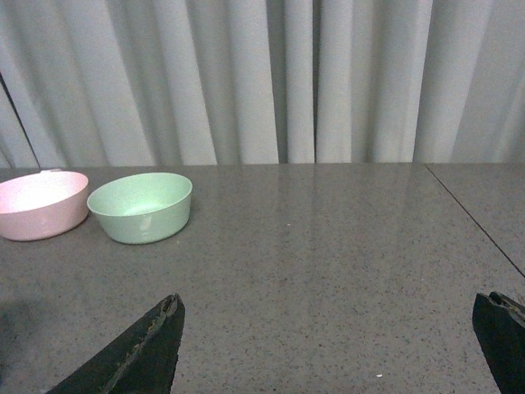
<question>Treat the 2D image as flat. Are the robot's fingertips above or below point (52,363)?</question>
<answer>The robot's fingertips appear above point (52,363) in the 2D image.</answer>
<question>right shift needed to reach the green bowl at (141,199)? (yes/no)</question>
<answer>No.</answer>
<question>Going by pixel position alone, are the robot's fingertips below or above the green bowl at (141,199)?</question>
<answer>In the photo, the robot's fingertips are below the green bowl at (141,199).</answer>
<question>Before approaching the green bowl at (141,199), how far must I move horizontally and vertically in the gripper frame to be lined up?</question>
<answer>Move 20.6 centimeters left and 14.3 centimeters down.</answer>
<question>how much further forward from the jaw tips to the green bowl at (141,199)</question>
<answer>Looks like 34.8 centimeters.</answer>
